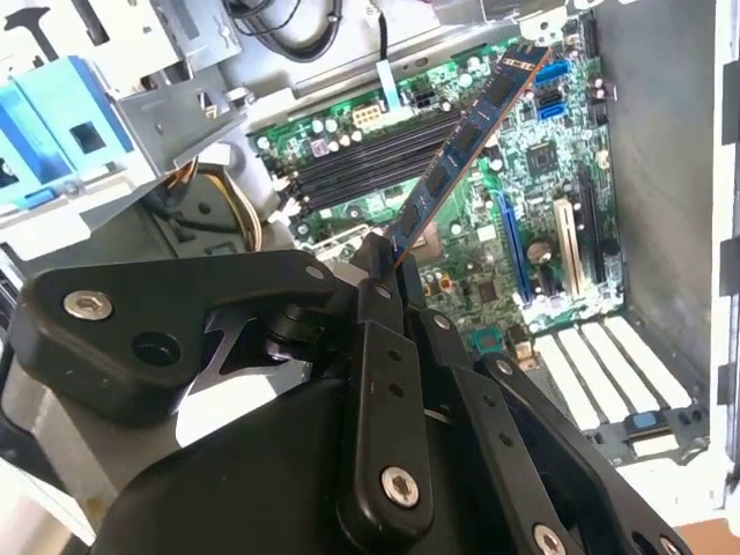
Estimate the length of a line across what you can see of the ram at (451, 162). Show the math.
Physical span ~ 7.3 cm
Edges: (394, 243), (534, 45)
Span in the image = sqrt((534 - 394)**2 + (243 - 45)**2) = 242 px
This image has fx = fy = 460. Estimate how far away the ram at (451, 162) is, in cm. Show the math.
Depth = focal length * physical span / span in the image = 460 * 7.3 / 242 = 13.9 cm
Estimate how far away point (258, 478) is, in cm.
6.2
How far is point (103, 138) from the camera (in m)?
0.181
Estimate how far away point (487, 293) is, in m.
0.391
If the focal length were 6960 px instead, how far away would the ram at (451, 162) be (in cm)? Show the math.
Depth = focal length * physical span / span in the image = 6960 * 7.3 / 242 = 210.0 cm
